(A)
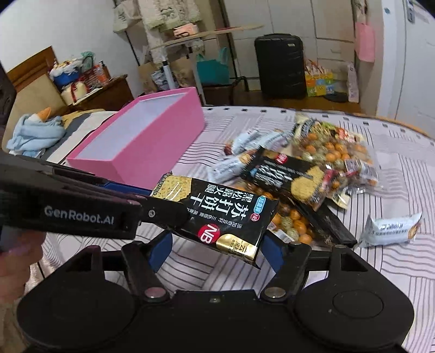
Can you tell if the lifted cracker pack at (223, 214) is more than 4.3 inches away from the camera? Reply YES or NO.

YES

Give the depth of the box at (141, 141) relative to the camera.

12.9 inches

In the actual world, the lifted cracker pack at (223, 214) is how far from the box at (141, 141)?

9.6 inches

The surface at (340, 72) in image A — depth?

49.9 inches

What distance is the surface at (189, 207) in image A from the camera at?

6.3 inches

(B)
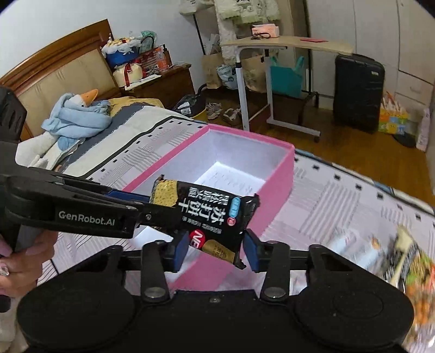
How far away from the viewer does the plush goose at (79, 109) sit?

30.1 inches

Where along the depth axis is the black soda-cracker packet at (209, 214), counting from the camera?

6.3 inches

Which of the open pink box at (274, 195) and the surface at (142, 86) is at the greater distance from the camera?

The surface at (142, 86)

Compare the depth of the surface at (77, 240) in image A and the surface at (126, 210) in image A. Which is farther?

The surface at (77, 240) in image A

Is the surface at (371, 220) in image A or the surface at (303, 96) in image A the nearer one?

The surface at (371, 220) in image A

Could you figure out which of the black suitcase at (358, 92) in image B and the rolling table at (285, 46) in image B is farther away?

The black suitcase

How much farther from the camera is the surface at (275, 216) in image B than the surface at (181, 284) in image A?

5.0 inches

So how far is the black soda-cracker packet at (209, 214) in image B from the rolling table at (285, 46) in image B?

32.0 inches

